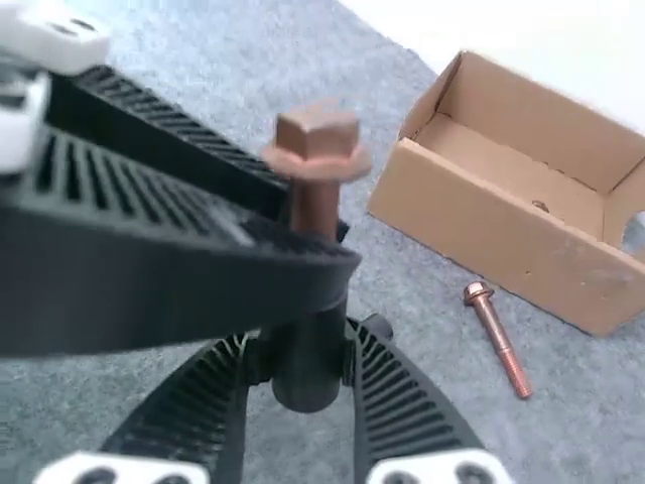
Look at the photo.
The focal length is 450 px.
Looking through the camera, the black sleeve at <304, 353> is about 4.5 in away.
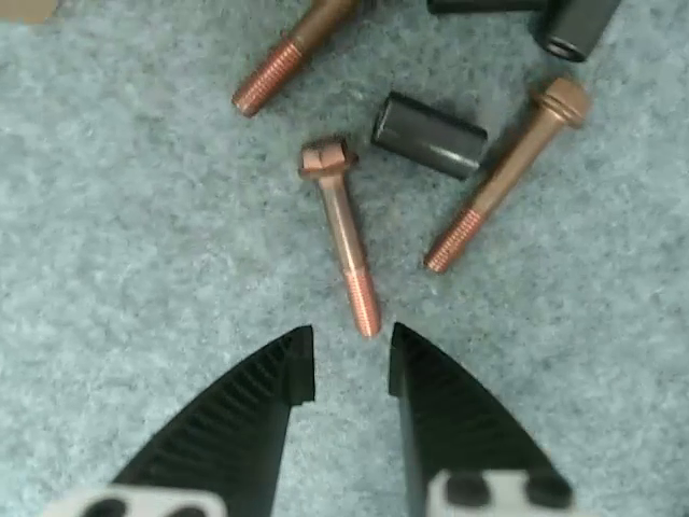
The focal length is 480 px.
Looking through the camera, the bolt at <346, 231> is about 6.6 in away.
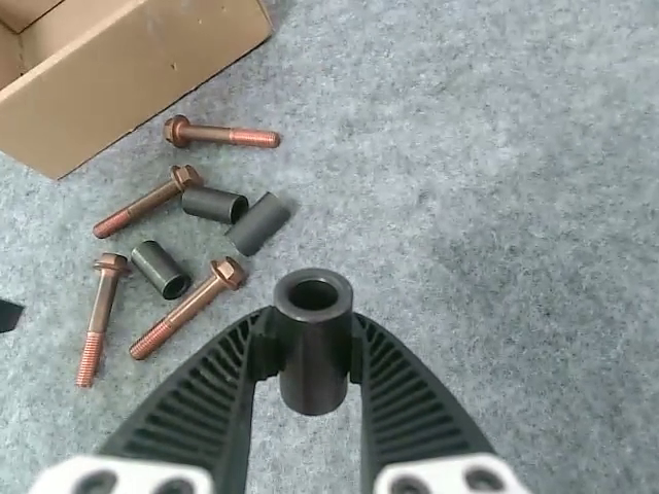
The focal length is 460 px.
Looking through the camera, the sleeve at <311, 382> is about 4.8 in away.
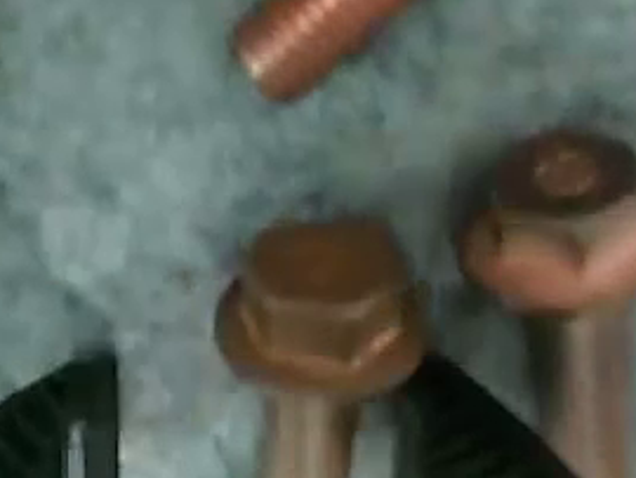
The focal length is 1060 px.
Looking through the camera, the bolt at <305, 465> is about 4.5 in away.
